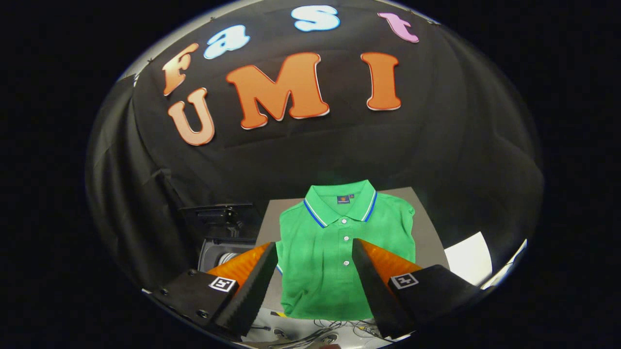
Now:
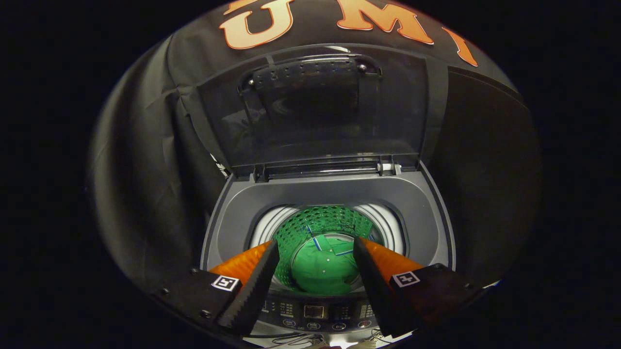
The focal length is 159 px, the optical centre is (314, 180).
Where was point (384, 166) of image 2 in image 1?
hidden
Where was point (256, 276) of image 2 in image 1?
on the gripper
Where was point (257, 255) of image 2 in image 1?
on the gripper
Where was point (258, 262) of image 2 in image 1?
on the gripper
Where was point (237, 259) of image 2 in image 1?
on the gripper
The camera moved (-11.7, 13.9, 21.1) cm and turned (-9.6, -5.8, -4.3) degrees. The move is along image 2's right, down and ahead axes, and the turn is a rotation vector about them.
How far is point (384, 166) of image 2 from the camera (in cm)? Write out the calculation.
Same point in image 1: hidden, so can't triangulate
Depth by eye ≈ 18.9 cm
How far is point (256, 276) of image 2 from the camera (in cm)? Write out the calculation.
Same point in image 1: it moves with the camera, so can't triangulate
Depth by eye ≈ 8.2 cm
